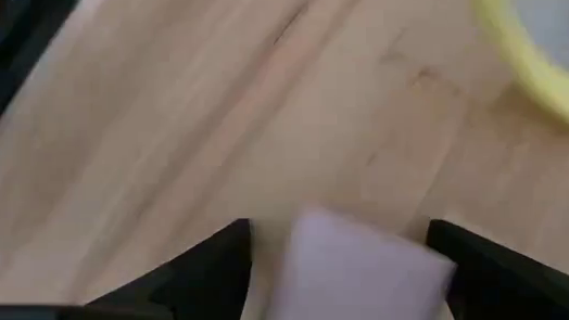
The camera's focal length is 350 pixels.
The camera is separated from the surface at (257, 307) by 11 cm.
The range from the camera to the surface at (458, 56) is 11 cm.
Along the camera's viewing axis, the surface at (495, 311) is 7 cm out.
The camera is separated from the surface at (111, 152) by 11 cm.
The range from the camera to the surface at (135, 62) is 12 cm.
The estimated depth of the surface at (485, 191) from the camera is 10 cm.
